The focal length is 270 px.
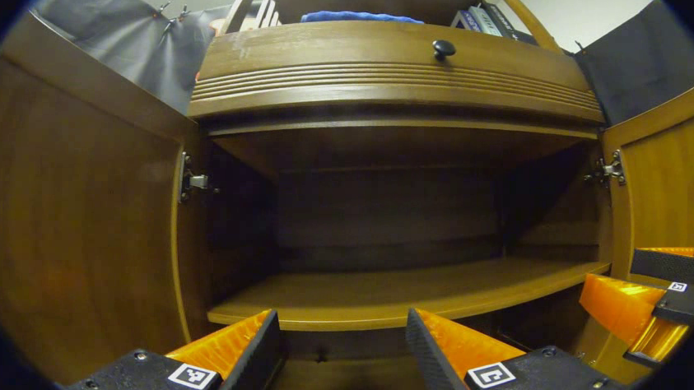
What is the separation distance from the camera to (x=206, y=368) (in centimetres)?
7.3

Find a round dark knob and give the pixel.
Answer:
[444,48]

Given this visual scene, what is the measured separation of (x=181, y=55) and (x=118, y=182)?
78.8cm

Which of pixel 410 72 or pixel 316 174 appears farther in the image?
pixel 316 174

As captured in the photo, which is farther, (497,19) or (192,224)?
(497,19)

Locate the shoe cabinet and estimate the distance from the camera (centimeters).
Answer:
(394, 76), 22.7 centimeters

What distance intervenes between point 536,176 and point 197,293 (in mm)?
578

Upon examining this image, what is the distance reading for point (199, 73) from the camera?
0.757ft

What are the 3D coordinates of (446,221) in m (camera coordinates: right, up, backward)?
(0.218, -0.067, -0.545)

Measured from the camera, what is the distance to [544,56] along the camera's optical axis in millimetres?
245

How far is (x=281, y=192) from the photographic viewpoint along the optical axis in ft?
1.807

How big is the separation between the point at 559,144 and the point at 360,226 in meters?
0.417

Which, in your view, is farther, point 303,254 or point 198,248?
point 303,254

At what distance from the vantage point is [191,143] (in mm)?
217

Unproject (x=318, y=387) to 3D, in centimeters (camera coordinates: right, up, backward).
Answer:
(-5.5, -42.9, -38.0)

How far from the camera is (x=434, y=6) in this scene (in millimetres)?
515

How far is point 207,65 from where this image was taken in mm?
233

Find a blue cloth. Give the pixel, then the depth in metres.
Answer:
(349,16), 0.274 metres

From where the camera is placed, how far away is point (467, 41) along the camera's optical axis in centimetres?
24.4

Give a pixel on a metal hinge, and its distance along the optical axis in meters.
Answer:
(194, 181), 0.214 meters

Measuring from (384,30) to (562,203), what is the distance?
41.7 cm
